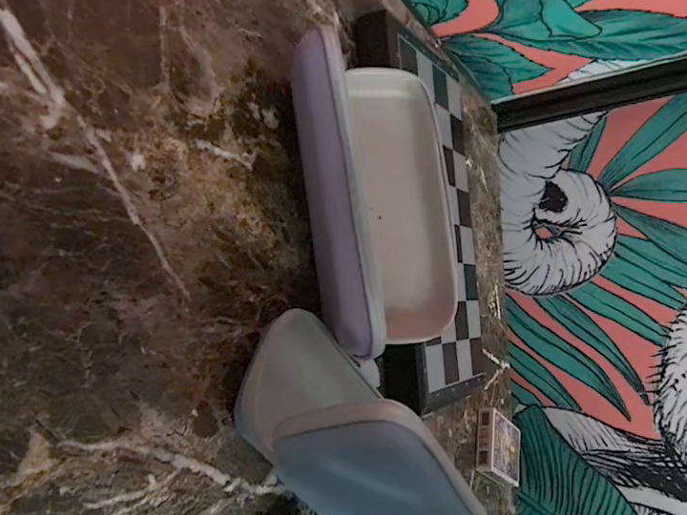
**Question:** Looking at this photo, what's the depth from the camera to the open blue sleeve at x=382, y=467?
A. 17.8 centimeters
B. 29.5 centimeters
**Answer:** B. 29.5 centimeters

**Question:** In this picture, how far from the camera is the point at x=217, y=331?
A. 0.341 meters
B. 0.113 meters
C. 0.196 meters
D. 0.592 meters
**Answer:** A. 0.341 meters

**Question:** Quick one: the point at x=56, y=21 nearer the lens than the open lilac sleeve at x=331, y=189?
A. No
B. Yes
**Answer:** B. Yes

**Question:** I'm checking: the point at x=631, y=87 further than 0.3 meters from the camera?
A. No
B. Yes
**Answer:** B. Yes

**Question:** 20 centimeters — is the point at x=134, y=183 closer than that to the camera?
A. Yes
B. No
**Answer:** B. No

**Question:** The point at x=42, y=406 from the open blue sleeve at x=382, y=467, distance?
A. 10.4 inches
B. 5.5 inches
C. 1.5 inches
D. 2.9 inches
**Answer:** B. 5.5 inches

